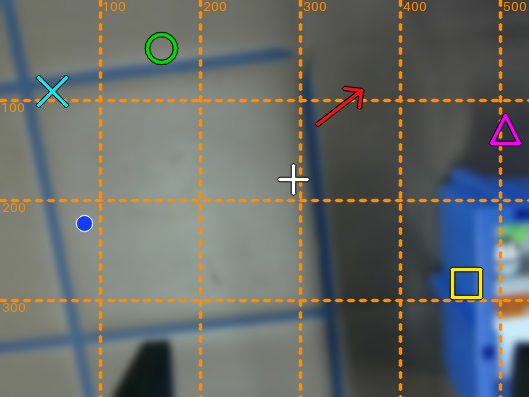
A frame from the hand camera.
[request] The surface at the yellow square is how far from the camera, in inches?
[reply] 15.3 in
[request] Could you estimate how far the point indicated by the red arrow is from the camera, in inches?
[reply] 17.1 in
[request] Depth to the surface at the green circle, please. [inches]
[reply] 17.1 in
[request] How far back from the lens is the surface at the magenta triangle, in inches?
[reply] 17.2 in
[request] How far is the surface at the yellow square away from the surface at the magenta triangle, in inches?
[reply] 5.4 in
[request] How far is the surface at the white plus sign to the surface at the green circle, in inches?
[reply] 5.8 in
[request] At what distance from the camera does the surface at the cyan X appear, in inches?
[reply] 17.5 in
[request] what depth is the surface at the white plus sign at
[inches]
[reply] 17.9 in
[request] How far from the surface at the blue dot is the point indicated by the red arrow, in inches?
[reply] 10.0 in
